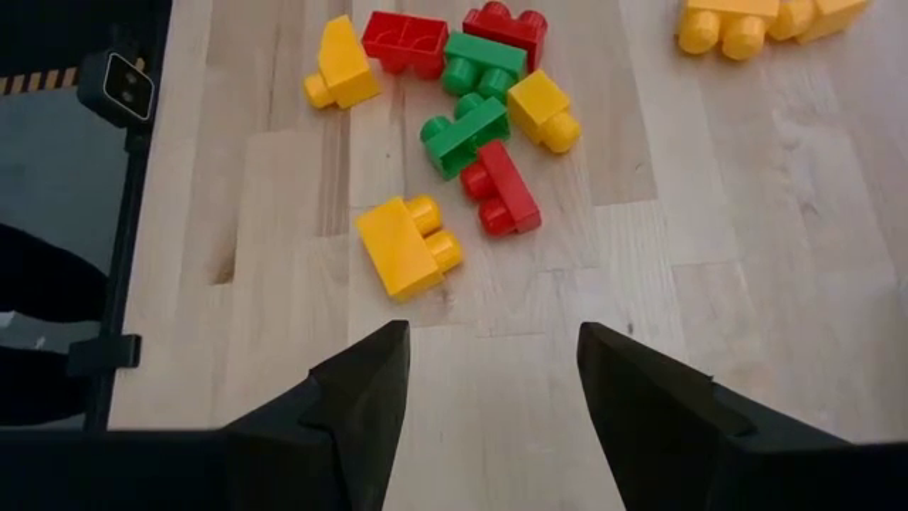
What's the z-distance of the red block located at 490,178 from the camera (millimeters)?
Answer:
328 mm
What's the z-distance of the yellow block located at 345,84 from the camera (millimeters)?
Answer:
364 mm
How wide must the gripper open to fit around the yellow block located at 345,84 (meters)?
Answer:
0.052 m
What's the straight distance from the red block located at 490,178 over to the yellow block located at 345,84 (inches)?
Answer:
5.7 in
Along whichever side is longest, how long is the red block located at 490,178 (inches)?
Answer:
2.5 in
